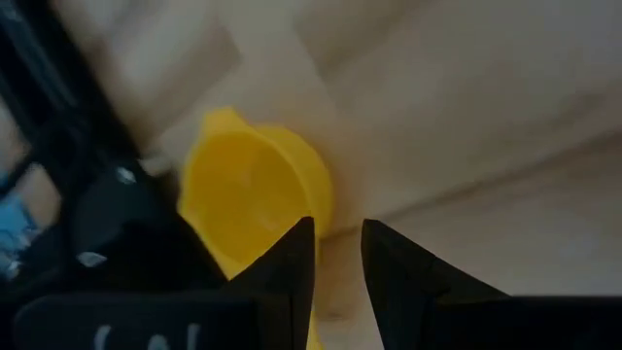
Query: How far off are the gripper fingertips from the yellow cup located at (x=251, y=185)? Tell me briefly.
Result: Something like 61 mm.
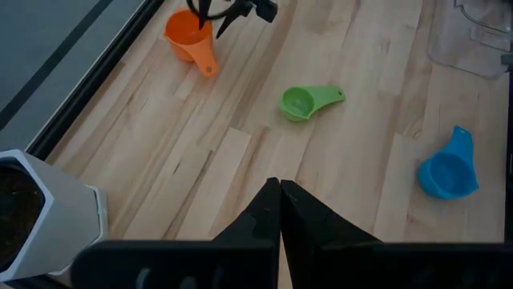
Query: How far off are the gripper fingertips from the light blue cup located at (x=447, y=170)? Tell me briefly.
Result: Something like 424 mm.
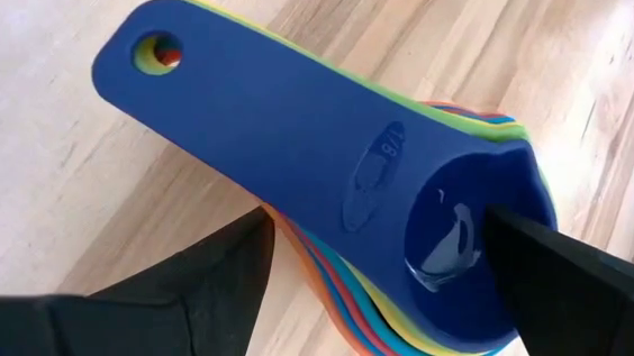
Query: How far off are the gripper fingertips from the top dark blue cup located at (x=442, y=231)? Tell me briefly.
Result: Something like 18 mm.
